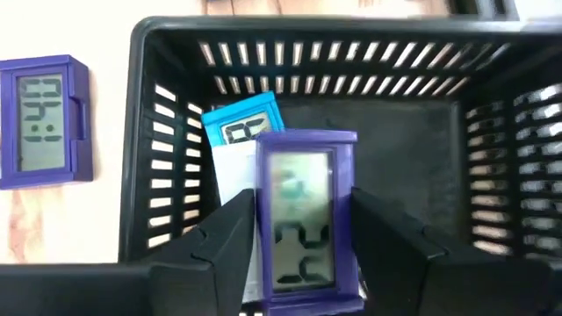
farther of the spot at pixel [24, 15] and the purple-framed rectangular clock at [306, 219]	The spot at pixel [24, 15].
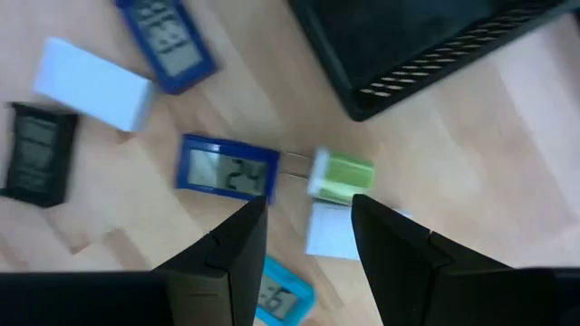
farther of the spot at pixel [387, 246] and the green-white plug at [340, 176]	The green-white plug at [340, 176].
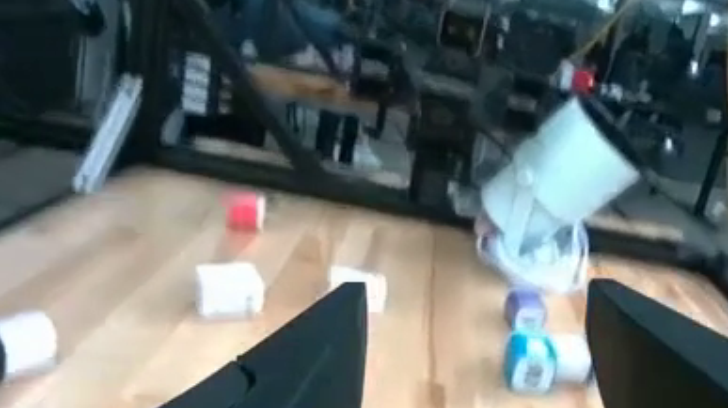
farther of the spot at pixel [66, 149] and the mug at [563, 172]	The spot at pixel [66, 149].
